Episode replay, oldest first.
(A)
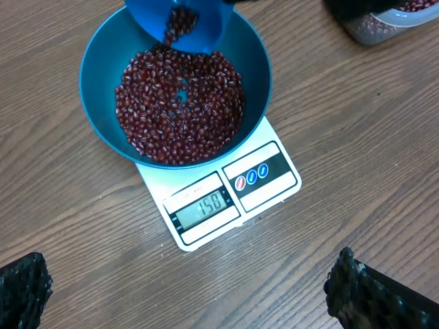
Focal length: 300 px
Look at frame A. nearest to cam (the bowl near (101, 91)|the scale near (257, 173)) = bowl
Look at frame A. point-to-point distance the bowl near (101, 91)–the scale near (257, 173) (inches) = 7.2
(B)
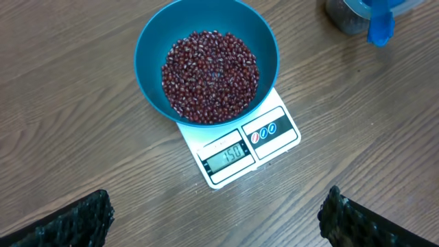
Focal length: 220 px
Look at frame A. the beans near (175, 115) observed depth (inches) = 11.9
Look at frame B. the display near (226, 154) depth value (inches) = 12.6
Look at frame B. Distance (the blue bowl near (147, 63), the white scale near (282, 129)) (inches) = 8.2
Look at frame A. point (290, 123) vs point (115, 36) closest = point (115, 36)
